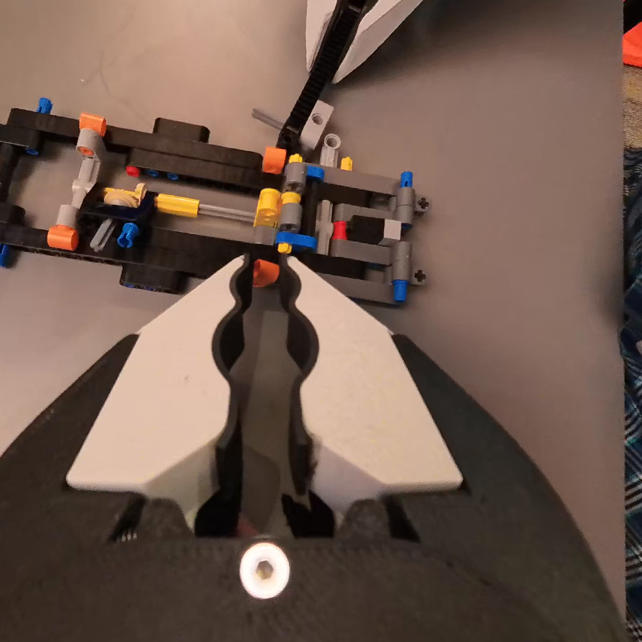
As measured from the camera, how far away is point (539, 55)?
231 mm

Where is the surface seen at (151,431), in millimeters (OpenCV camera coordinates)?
(-31, 20, 69)

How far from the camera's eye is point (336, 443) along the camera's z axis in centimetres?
7.1

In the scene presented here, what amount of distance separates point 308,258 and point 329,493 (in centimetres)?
10.0

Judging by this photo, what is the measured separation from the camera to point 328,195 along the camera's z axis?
0.538 feet

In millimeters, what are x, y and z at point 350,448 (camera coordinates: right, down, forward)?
(4, 22, 71)

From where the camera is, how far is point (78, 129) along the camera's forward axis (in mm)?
141

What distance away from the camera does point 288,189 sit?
145mm

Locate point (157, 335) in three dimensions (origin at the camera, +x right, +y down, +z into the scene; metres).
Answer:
(-0.040, 0.003, 0.090)

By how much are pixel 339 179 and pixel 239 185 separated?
0.043 m

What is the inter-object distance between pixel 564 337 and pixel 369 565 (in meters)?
0.172

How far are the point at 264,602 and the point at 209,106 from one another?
18.8 centimetres

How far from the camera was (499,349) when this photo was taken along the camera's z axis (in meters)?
0.181

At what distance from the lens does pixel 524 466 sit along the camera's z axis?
0.072 metres

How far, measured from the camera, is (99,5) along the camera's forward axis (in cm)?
16.7

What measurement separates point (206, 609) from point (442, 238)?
6.76 inches

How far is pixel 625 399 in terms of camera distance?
197 mm

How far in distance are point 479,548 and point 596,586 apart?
14 millimetres
